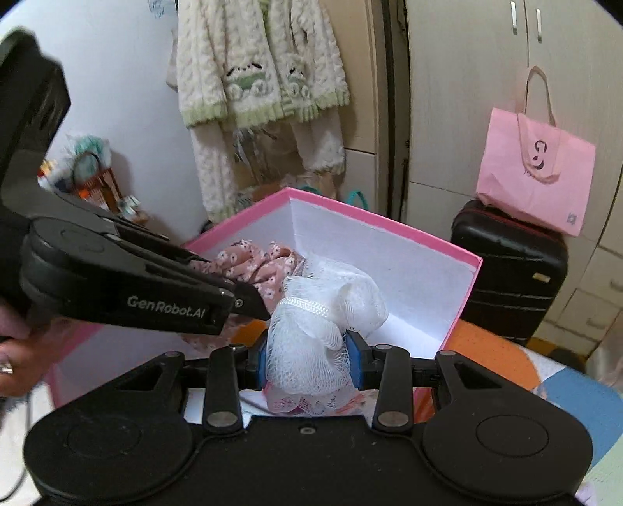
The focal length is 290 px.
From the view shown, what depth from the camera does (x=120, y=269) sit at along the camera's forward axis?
7.7 cm

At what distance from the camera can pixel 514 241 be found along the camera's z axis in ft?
1.952

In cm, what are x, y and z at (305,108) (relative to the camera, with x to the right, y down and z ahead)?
(-0.5, -53.3, 84.5)

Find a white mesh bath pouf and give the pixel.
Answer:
[323, 311]

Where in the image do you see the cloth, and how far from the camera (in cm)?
(257,269), 16.9 cm

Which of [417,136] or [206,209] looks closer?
[417,136]

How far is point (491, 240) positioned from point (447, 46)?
561mm

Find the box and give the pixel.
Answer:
[463,300]

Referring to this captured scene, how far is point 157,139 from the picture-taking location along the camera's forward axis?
44.62 inches

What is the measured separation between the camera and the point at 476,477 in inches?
1.37

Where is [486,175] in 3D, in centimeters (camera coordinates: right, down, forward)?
(46.2, -24.8, 61.5)

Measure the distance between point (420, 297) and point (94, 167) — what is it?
4.059 ft

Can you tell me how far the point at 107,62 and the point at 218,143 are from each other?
772 mm

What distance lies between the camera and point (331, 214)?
0.916ft

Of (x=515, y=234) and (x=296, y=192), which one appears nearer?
(x=296, y=192)

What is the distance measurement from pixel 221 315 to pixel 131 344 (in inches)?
6.36

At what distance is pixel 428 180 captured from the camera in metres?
0.863

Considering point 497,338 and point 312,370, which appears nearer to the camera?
point 312,370

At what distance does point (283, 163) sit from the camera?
50.76 inches

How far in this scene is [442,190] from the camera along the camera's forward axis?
0.849 metres
